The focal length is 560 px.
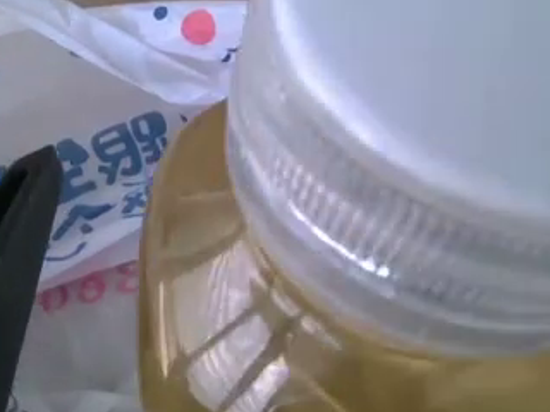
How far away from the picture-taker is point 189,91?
0.22m

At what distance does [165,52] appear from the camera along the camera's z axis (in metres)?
0.21

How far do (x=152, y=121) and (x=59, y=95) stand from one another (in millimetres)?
38

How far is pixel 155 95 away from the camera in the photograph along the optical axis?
223 millimetres

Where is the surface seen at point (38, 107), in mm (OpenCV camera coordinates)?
(-94, -40, 215)

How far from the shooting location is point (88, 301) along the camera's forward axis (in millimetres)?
198

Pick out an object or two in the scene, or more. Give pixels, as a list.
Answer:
- white cap [494,107]
- bottle [375,381]

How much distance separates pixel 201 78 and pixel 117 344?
10.5cm

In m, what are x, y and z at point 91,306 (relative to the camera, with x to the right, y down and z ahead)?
(-0.066, 0.036, 0.198)

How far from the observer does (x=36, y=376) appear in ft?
0.60

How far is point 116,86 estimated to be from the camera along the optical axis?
22.2 centimetres

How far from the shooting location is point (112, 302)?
200mm

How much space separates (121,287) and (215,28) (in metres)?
0.10

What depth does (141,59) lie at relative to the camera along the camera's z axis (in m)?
0.22

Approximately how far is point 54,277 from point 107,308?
2.2cm
